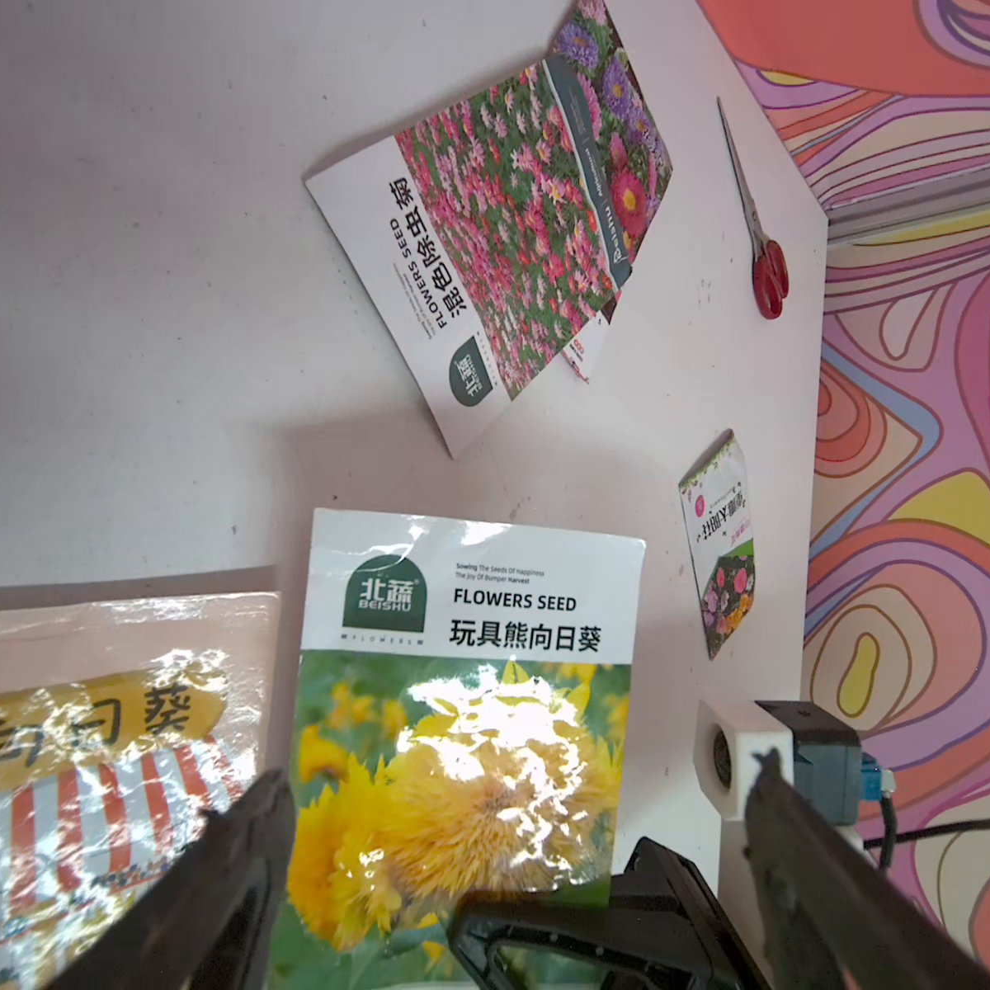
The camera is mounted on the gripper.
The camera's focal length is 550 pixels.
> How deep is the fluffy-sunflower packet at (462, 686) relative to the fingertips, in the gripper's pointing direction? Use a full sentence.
The forward distance from the fingertips along the gripper's pointing direction to the fluffy-sunflower packet at (462, 686) is 6.9 cm.
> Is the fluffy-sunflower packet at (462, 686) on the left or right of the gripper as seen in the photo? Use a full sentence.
Relative to the gripper, the fluffy-sunflower packet at (462, 686) is on the left.
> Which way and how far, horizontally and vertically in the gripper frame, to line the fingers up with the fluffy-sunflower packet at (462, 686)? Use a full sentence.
The sideways and vertical offset from the gripper's axis to the fluffy-sunflower packet at (462, 686) is 1.6 cm to the left and 4.6 cm down.
